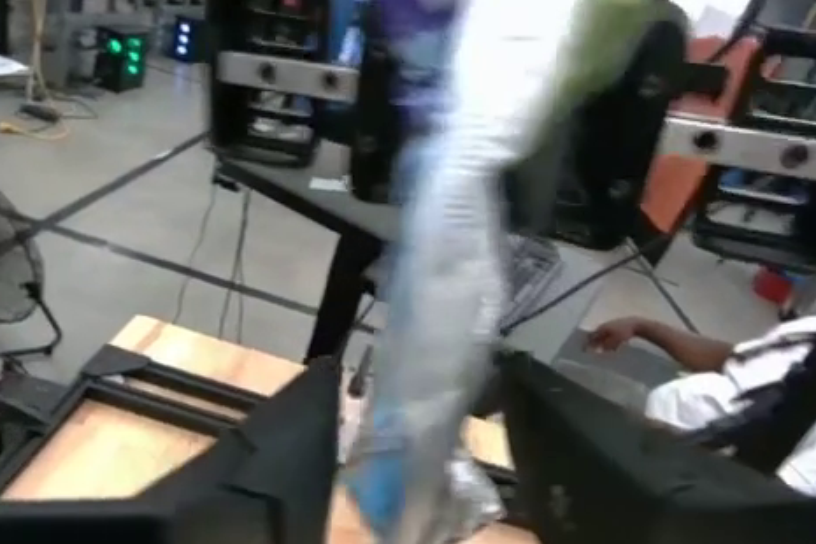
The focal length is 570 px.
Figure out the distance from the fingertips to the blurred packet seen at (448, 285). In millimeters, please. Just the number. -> 30
